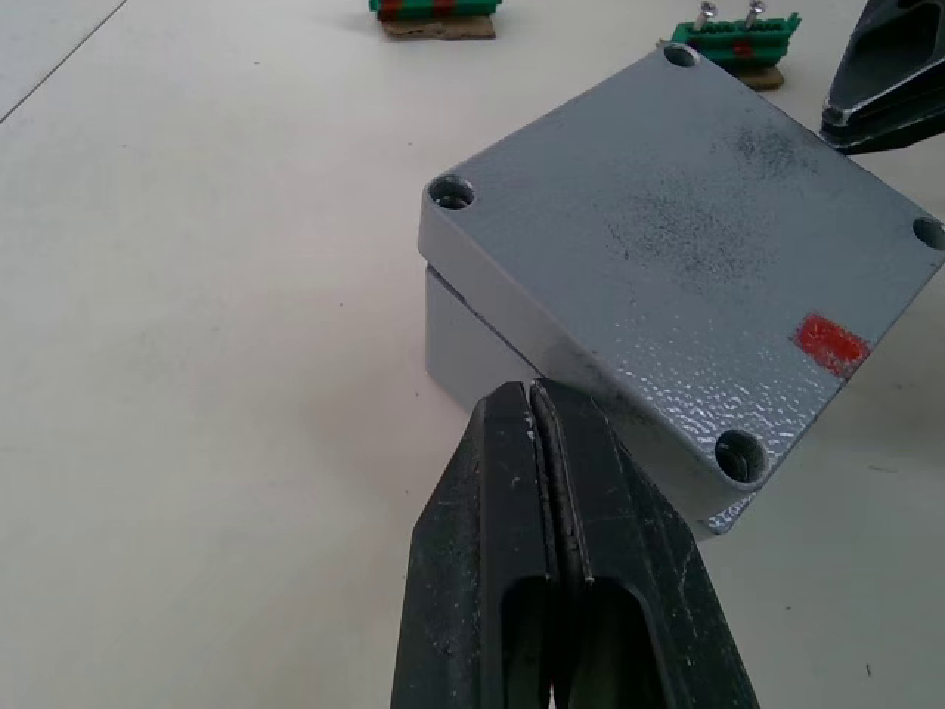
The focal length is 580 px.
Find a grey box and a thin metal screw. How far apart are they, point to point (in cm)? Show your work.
Grey box: pixel (665, 250), depth: about 10.1 cm
Thin metal screw: pixel (697, 25), depth: about 19.5 cm
Difference in the image plane: about 10.2 cm
Depth difference = 19.5 - 10.1 = 9.4 cm
Total distance = sqrt(difference in the image plane^2 + depth difference^2) = sqrt(10.2^2 + 9.4^2) = 13.9 cm
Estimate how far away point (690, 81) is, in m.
0.12
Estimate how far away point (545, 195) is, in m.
0.10
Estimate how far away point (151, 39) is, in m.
0.21
